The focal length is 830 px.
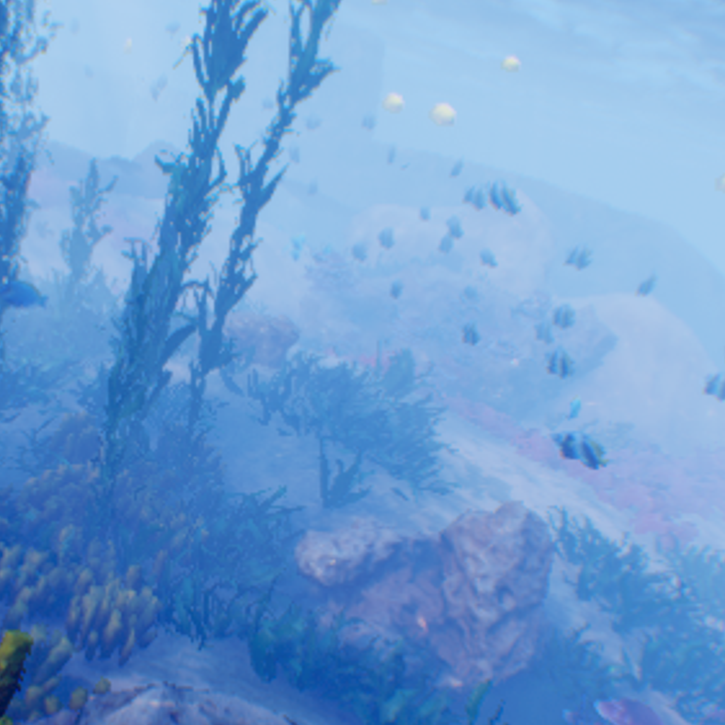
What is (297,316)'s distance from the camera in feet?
92.7

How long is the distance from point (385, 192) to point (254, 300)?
50.5ft

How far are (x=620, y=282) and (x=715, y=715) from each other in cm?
2703

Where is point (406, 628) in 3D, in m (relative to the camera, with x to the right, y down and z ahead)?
(0.58, 3.88, 11.92)

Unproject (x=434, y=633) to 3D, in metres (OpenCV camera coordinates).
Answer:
(0.97, 3.93, 11.91)

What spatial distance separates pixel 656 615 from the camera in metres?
15.2

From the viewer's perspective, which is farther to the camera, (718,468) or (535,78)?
(535,78)

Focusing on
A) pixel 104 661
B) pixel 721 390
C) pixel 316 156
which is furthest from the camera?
pixel 316 156

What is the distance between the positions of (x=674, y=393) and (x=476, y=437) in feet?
31.9

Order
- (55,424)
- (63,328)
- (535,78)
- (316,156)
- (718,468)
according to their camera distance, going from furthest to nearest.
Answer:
(535,78)
(316,156)
(718,468)
(63,328)
(55,424)

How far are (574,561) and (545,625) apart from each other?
134 inches

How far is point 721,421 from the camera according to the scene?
91.6 ft

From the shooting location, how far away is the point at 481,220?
3368 cm

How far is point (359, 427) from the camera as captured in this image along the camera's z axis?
1635cm

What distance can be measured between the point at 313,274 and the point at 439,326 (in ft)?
13.3

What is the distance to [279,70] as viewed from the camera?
45.8 m

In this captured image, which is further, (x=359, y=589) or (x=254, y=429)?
(x=254, y=429)

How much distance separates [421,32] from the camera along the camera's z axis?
5137cm

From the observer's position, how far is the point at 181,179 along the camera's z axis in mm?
10810

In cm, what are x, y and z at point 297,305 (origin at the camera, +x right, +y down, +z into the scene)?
(-240, -180, 2875)

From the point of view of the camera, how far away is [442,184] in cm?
4092

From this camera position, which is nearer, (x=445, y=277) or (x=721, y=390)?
(x=721, y=390)

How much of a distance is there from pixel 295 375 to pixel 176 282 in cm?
676
